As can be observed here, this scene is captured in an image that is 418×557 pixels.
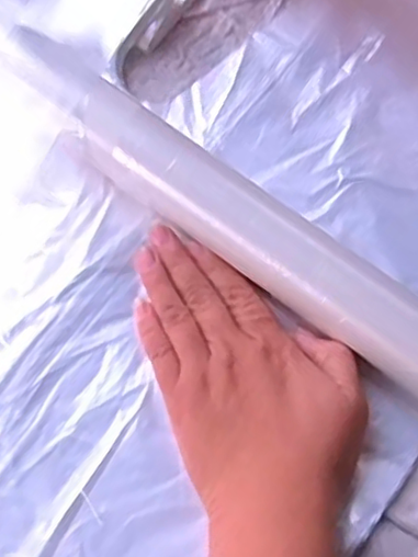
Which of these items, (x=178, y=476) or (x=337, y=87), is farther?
(x=337, y=87)

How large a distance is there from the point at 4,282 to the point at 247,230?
124 millimetres

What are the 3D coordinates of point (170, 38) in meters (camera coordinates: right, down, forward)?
(-0.022, -0.137, 0.407)

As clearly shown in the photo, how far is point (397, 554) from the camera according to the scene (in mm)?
324

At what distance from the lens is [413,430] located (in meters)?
0.34

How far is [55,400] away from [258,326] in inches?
4.19

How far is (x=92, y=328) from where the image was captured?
1.152 feet

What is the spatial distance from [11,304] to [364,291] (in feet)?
0.57

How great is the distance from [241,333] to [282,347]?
0.02 meters

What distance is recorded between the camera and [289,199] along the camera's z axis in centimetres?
37.3

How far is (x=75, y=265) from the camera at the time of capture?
356 mm

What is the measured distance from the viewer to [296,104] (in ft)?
1.28

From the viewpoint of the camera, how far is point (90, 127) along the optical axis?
1.153ft

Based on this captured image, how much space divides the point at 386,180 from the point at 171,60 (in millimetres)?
138

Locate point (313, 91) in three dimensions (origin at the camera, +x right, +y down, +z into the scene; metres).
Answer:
(0.057, -0.102, 0.392)

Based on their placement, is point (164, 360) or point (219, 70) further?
point (219, 70)

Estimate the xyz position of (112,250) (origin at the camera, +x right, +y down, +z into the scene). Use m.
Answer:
(-0.051, -0.014, 0.363)

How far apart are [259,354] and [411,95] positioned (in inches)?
6.92

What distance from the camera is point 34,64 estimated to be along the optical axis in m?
0.36

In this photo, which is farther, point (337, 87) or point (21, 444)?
point (337, 87)

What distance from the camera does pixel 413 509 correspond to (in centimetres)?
33.1
